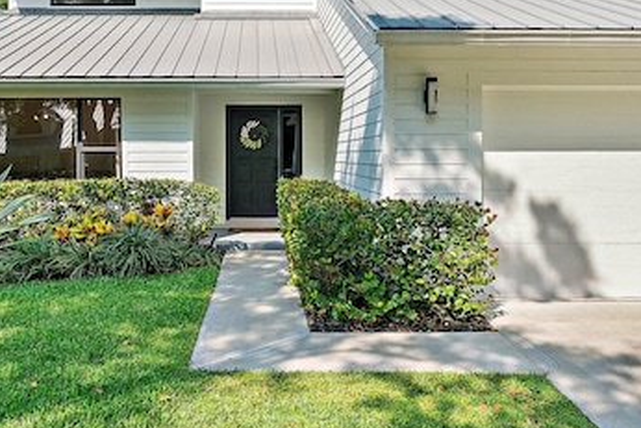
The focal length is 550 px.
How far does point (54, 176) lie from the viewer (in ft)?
28.3

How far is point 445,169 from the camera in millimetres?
5886

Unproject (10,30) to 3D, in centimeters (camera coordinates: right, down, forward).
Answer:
(-593, -349, 974)

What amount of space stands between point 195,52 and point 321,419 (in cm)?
718

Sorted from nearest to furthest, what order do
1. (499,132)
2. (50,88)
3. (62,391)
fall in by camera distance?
(62,391) < (499,132) < (50,88)

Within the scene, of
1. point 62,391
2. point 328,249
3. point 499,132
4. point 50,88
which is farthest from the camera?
point 50,88

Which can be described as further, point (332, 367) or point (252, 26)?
point (252, 26)

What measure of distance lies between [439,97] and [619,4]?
8.95ft

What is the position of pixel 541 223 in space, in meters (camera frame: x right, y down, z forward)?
(2.32, 0.07, 6.21)

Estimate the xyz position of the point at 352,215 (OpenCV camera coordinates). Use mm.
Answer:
(263, 3, 4926)

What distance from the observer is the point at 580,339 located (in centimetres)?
496

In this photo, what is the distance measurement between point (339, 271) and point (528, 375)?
1.66 metres

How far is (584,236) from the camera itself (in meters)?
6.30

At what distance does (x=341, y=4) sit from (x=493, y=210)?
3908 mm

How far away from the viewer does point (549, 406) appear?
3.60 metres

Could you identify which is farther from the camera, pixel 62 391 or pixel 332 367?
pixel 332 367

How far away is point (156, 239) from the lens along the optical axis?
6.76 meters

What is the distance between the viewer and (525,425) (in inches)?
131

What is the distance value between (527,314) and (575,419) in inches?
91.5

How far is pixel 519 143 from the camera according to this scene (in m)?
6.08

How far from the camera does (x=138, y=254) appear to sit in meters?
6.48

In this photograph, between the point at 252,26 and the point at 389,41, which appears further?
the point at 252,26

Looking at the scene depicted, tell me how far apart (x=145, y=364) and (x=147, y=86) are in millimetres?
5297
